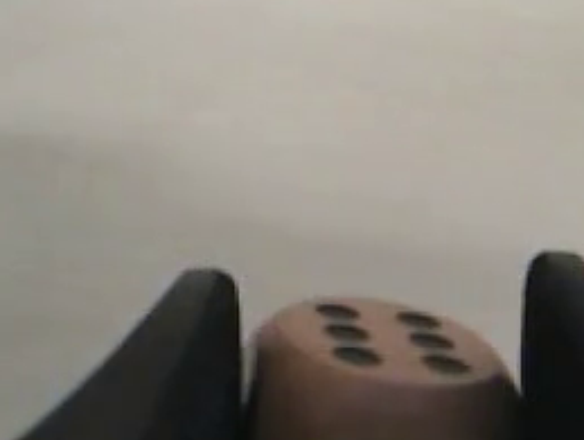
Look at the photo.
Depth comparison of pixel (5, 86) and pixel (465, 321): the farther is pixel (465, 321).
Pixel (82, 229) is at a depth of 20.9 centimetres.
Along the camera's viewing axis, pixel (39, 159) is 20.4 centimetres out.
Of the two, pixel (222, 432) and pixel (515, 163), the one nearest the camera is pixel (222, 432).
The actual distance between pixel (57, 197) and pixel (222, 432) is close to 10.7 centimetres.
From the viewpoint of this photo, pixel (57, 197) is 20.7 centimetres away.
